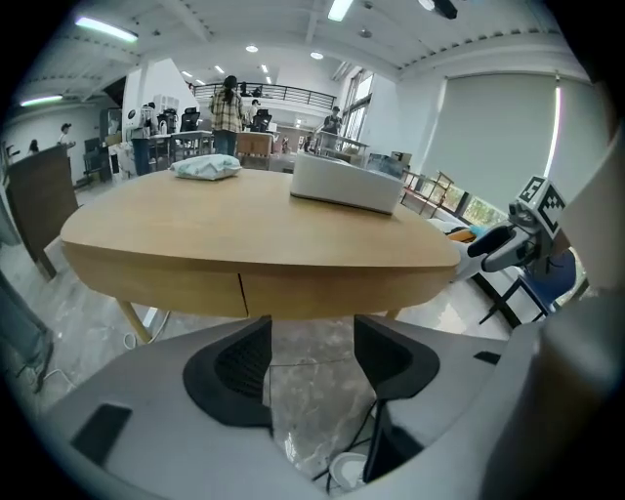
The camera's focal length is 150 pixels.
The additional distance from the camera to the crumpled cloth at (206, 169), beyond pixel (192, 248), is 162 millimetres.
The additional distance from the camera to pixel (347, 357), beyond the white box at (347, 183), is 159 millimetres.
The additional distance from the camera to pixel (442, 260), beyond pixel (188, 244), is 84 millimetres.
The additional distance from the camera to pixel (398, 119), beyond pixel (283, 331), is 1705 millimetres.
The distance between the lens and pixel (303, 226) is 198 millimetres.
